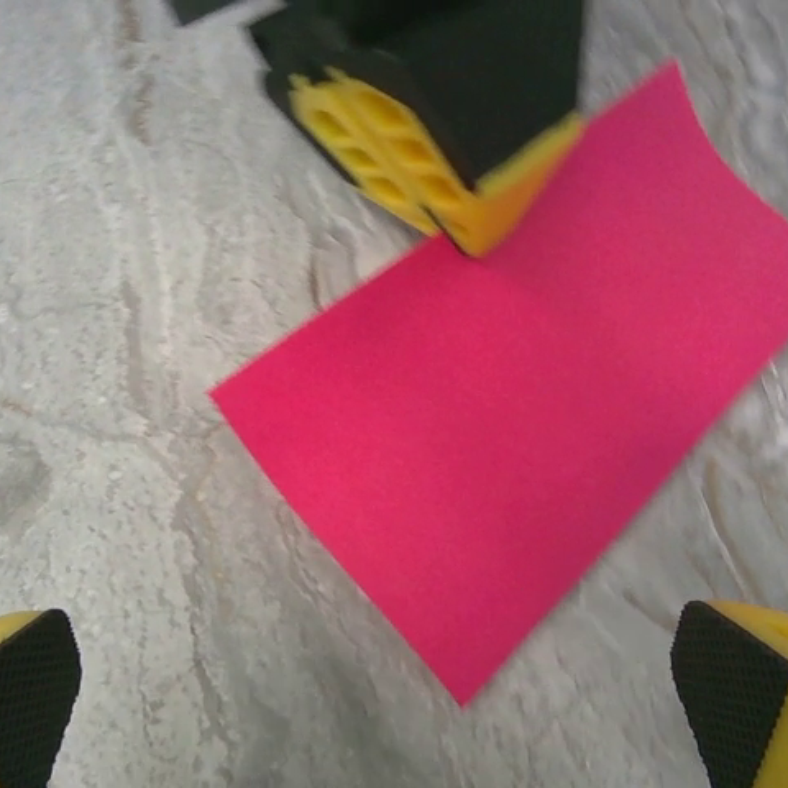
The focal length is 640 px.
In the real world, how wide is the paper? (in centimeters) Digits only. 9.3
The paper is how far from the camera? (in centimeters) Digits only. 17.3
